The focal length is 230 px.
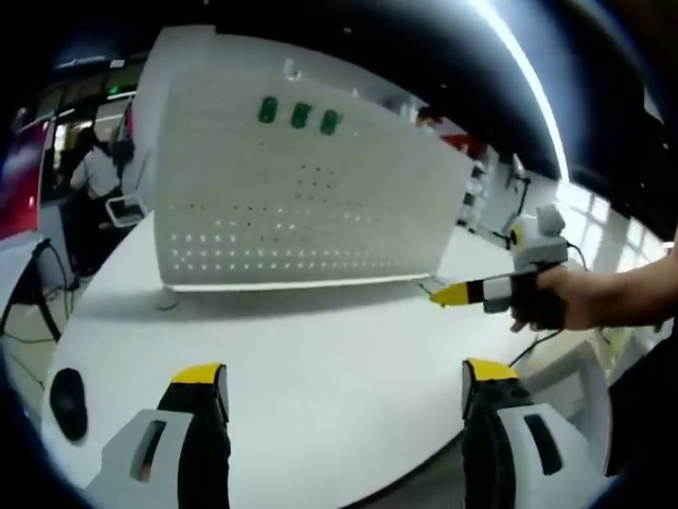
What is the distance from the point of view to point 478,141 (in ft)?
11.285

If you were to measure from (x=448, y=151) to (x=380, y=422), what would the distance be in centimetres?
57.0

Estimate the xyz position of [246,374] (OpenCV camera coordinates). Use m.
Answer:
(-0.119, 0.143, 0.236)

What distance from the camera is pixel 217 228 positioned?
1.061 ft

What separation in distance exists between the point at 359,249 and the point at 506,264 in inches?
45.57

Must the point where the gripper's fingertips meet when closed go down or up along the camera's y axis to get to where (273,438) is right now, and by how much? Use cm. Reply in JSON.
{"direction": "down", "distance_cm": 13.3}

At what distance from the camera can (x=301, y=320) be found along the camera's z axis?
36.1 cm

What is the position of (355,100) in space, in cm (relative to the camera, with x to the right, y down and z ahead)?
(2.3, -27.6, 32.0)

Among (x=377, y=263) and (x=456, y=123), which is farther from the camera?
(x=456, y=123)

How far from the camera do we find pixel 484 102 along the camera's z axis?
2.359 m

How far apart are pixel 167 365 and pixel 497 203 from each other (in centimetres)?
528.7

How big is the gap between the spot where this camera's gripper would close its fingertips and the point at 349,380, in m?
0.181

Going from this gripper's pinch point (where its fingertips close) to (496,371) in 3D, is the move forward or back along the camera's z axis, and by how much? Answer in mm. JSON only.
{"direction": "back", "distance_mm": 41}

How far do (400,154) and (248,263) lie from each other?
14.31 inches

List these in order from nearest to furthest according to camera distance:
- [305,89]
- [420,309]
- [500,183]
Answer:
1. [305,89]
2. [420,309]
3. [500,183]

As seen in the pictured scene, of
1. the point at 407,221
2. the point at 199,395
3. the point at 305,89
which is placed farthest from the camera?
the point at 407,221

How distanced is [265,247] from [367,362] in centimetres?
25.3

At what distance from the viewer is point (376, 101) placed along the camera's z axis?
2.575 m

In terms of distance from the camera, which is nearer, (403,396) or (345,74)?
(403,396)

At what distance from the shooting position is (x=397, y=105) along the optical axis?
2486mm

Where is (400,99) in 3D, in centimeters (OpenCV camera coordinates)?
(84.7, -231.9, 258.1)

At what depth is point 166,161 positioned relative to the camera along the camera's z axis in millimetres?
235

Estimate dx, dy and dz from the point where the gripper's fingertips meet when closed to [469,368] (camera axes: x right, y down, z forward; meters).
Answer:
(0.069, 0.006, -0.030)

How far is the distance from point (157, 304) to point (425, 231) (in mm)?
613

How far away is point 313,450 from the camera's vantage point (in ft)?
0.552

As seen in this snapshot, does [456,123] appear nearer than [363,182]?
No

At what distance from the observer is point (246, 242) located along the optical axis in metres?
0.358
